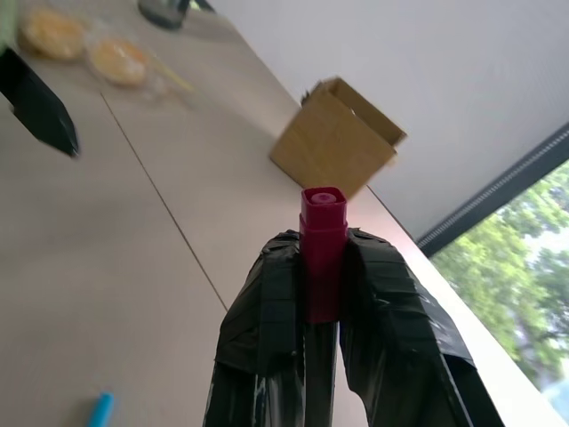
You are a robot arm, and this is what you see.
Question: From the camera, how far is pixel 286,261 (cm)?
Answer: 7.9 cm

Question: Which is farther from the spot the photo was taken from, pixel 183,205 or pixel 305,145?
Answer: pixel 305,145

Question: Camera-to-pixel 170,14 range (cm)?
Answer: 59.9 cm

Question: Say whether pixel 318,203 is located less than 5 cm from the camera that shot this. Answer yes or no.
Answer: no

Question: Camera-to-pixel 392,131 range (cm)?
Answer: 52.2 cm

